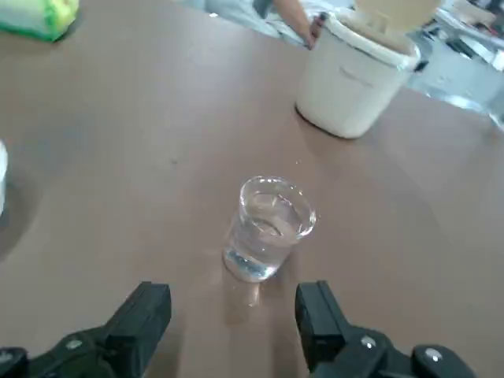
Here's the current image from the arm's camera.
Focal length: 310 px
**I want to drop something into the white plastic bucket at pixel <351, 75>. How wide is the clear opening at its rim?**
~12 centimetres

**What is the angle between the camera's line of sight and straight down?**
~47°

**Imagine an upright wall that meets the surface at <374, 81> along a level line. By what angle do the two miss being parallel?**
~4°

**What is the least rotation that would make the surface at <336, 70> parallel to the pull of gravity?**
~4°

